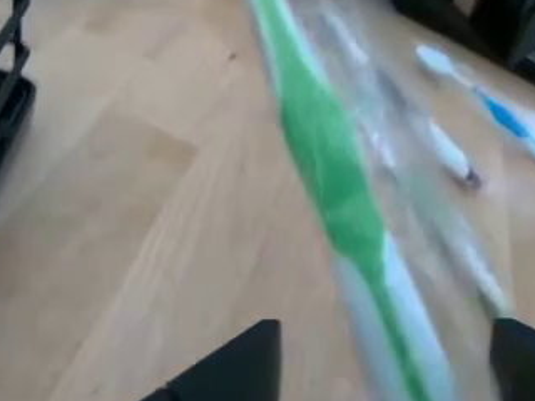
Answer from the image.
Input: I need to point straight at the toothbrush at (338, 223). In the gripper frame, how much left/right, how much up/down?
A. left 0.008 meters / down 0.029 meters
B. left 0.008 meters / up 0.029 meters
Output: A.
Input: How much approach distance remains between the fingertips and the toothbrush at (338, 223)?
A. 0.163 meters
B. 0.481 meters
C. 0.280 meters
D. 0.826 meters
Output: A.
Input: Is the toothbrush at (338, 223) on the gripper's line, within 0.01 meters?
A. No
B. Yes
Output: A.
